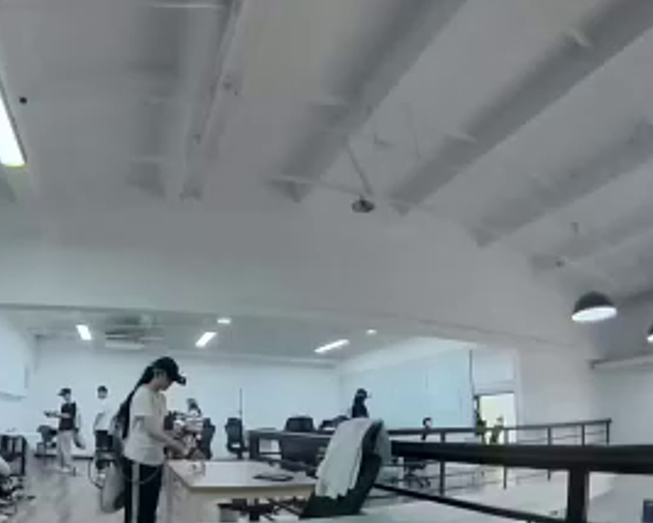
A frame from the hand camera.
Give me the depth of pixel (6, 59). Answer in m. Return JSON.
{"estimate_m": 1.999}
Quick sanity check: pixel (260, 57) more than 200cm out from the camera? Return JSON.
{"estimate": true}
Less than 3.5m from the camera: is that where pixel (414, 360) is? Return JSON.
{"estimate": false}
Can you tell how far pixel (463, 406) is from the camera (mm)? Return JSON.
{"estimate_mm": 5787}
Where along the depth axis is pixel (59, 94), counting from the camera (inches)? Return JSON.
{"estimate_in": 96.3}
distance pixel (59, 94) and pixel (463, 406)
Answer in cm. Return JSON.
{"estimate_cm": 650.7}
